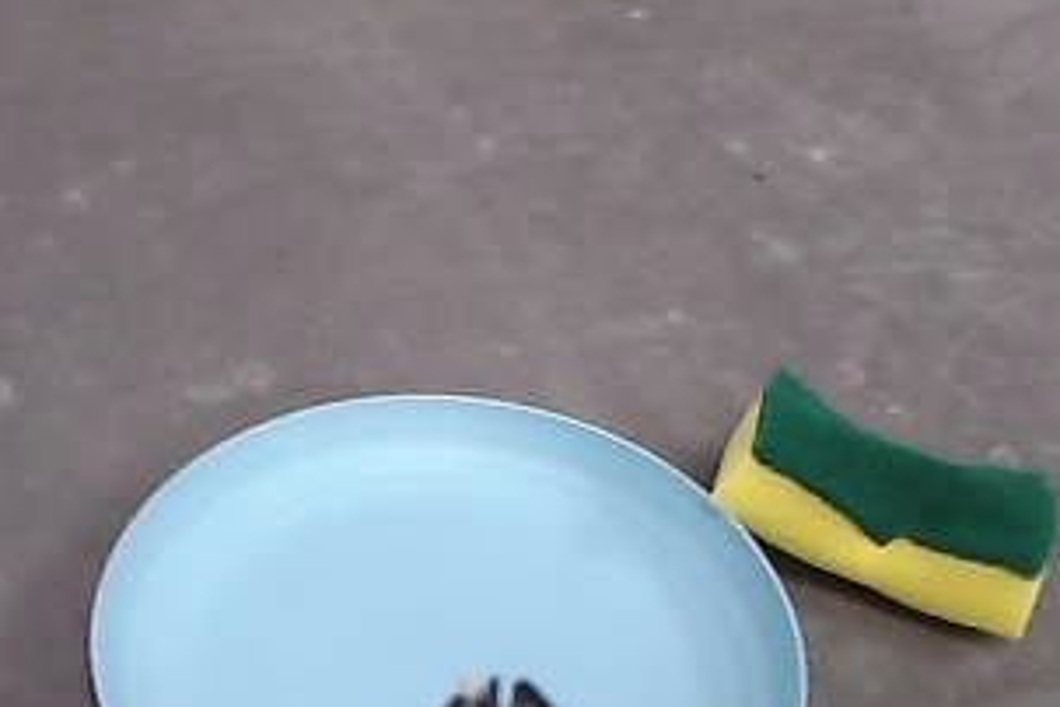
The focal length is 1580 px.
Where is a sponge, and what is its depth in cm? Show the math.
Location: (935, 533)
Opposite edges: (729, 441), (1044, 567)
Apparent size = sqrt((1044 - 729)^2 + (567 - 441)^2) = 339 px
Real size ≈ 10.0 cm
Depth = focal length * real size / apparent size = 1580 * 10.0 / 339 = 46.6 cm
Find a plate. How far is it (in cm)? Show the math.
Location: (358, 554)
Opposite edges: (91, 656), (793, 612)
Apparent size = sqrt((793 - 91)^2 + (656 - 612)^2) = 703 px
Real size ≈ 20.2 cm
Depth = focal length * real size / apparent size = 1580 * 20.2 / 703 = 45.4 cm
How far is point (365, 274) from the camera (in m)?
0.620
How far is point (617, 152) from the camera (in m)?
0.714
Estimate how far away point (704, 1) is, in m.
0.844
